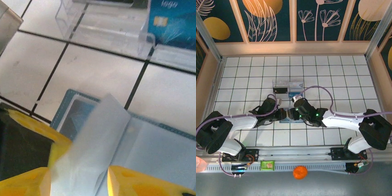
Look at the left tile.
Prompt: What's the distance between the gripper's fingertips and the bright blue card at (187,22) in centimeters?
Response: Approx. 15.1 centimeters

